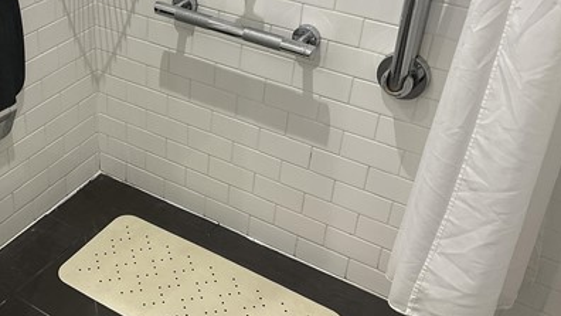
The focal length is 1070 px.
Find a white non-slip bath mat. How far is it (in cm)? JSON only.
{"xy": [208, 306], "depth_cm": 275.7}
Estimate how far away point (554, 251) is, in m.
2.457
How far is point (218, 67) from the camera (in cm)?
282.2
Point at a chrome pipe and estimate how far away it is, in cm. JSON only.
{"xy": [248, 34], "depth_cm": 263.3}
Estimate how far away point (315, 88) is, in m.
2.671
